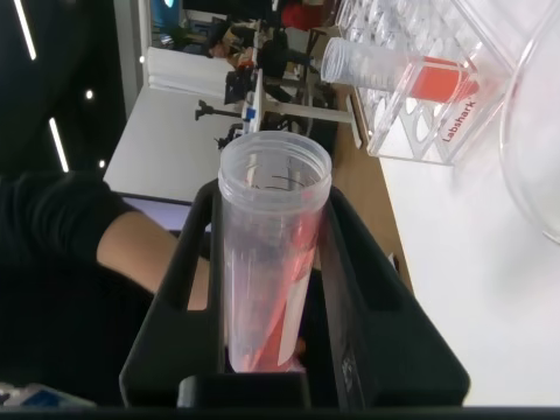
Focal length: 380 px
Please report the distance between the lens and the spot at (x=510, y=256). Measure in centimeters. 25.5
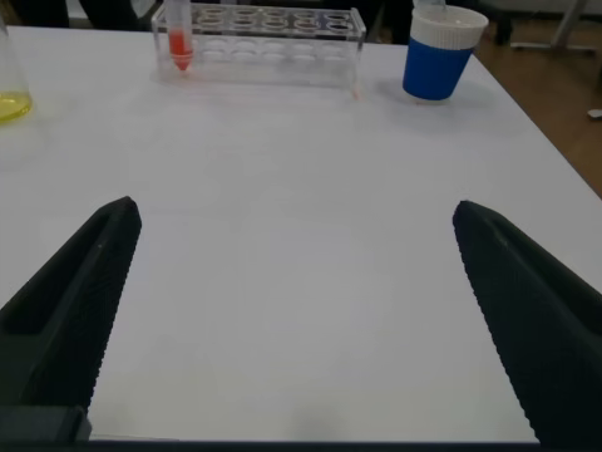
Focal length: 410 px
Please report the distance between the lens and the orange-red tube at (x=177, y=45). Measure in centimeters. 47.0
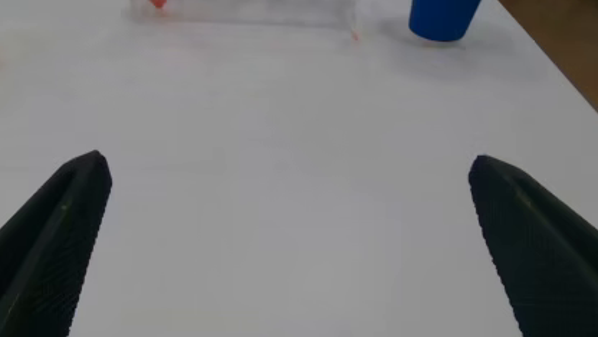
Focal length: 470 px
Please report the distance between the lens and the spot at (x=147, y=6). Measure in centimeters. 51.6
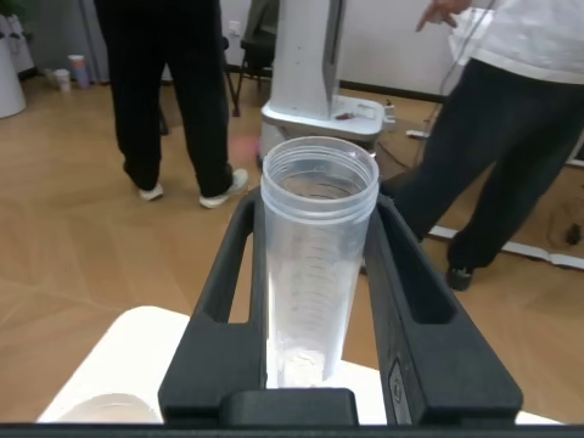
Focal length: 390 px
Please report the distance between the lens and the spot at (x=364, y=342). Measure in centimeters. 122.0
